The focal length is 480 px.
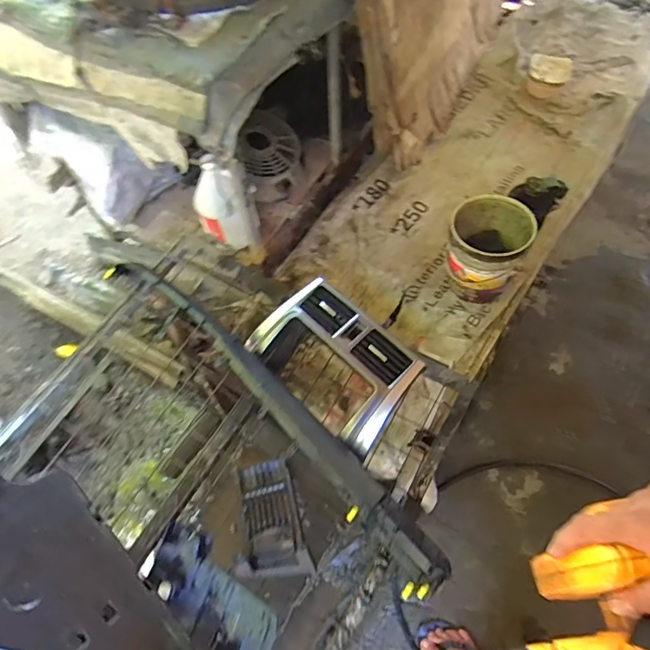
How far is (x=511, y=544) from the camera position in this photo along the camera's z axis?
124.3cm

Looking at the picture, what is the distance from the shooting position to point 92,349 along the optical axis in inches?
37.13

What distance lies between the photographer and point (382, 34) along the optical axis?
1160 mm

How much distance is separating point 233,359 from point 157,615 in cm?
40.1

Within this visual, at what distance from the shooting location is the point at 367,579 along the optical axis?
0.74 meters

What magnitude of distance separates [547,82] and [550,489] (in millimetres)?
1290

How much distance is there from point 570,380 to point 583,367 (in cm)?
6.5

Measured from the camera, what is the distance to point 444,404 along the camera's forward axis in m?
1.13

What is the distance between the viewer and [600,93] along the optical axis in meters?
1.61

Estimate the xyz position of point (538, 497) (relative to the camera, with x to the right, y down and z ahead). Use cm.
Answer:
(58.0, 46.9, 131.1)

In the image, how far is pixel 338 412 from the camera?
45.72 inches

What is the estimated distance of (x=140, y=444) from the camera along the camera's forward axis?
154.1 cm

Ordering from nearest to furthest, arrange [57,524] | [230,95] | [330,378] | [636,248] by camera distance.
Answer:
[57,524] → [230,95] → [330,378] → [636,248]

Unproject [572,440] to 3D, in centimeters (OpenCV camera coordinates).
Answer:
(71.8, 33.3, 139.7)

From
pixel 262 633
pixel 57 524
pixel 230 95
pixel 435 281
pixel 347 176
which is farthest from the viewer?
pixel 347 176

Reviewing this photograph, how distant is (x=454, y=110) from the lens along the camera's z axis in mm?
1615

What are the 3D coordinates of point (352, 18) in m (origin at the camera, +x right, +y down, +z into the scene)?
(0.062, -0.696, 1.094)

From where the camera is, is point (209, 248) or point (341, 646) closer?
point (341, 646)

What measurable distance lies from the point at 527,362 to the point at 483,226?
19.69 inches

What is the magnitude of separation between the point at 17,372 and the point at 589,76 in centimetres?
222.1

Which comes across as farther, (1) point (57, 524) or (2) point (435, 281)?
(2) point (435, 281)

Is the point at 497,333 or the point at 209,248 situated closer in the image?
the point at 209,248

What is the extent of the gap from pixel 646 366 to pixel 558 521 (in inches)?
23.00
